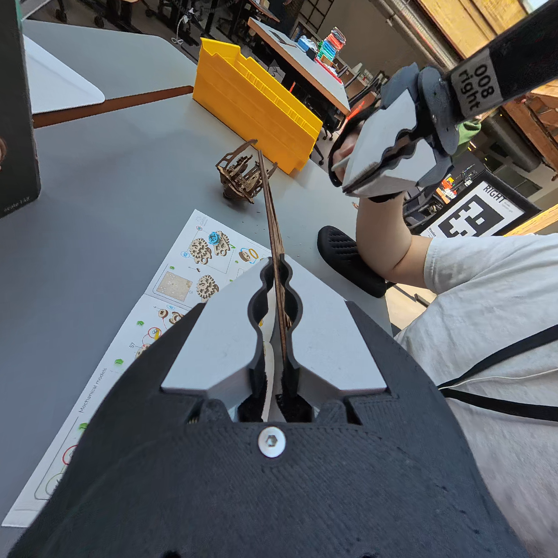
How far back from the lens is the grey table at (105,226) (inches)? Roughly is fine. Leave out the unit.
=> 9
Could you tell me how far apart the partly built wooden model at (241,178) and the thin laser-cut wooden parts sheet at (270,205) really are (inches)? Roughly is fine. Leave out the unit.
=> 9
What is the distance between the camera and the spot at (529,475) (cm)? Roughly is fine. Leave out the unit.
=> 25
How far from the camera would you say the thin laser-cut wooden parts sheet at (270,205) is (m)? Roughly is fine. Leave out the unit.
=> 0.16
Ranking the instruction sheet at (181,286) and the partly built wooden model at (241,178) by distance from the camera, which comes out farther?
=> partly built wooden model
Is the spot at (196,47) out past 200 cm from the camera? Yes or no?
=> Yes.
